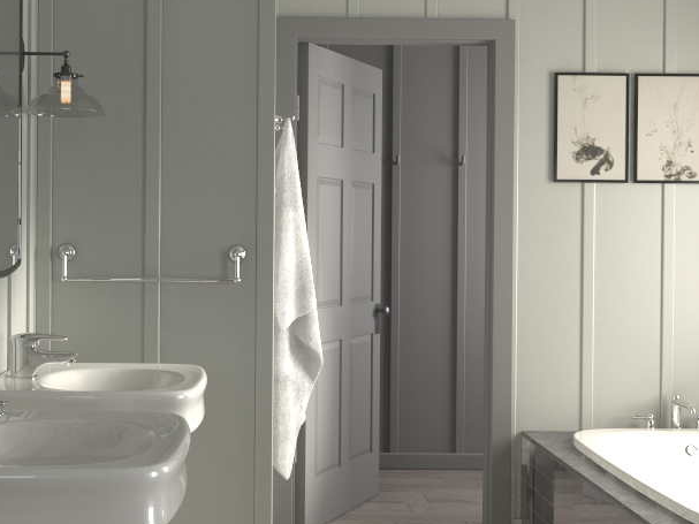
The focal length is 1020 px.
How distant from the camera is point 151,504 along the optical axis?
65.7 inches

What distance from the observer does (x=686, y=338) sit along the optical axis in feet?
14.6

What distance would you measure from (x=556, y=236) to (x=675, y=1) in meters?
1.11

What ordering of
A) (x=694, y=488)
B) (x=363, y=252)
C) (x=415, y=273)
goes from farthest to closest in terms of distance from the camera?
(x=415, y=273)
(x=363, y=252)
(x=694, y=488)

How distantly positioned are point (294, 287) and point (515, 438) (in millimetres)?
1502

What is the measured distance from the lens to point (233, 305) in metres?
3.25

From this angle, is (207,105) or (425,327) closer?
(207,105)

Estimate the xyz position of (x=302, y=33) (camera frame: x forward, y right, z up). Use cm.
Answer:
(424, -20, 95)

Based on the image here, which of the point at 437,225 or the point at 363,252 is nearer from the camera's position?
the point at 363,252

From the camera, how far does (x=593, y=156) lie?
438 cm

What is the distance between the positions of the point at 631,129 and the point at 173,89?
2123 mm

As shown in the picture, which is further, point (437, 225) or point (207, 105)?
point (437, 225)

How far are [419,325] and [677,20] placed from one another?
2109 millimetres

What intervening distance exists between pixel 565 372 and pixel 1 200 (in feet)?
8.63

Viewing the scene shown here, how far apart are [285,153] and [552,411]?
1791mm

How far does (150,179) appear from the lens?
10.5ft

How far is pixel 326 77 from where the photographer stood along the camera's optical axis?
4469 mm

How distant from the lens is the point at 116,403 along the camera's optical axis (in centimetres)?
243

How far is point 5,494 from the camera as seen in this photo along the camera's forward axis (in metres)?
1.61

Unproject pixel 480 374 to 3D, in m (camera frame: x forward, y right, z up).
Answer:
(5.72, 0.72, -0.62)

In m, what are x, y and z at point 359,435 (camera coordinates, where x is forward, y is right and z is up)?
(4.88, 0.04, -0.82)

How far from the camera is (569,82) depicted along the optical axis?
14.3 ft

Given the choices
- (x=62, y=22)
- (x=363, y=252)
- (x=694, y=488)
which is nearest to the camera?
(x=62, y=22)
